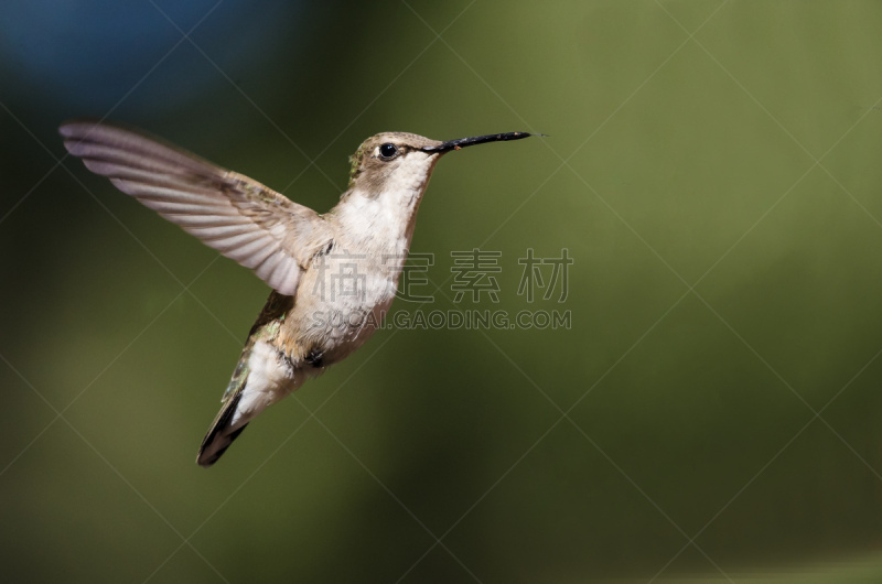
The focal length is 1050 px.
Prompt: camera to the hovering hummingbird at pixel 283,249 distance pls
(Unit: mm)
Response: The hovering hummingbird at pixel 283,249 sits about 182 millimeters away.

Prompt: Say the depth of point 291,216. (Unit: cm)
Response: 18.1 centimeters.

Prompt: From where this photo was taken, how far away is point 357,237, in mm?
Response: 182 millimeters, roughly.

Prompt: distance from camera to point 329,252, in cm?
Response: It's about 18.3 centimeters away.

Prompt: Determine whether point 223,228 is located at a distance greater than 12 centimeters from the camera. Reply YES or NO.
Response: YES.

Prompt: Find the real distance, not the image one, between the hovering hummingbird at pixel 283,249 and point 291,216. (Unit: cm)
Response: That's roughly 0.6 centimeters.

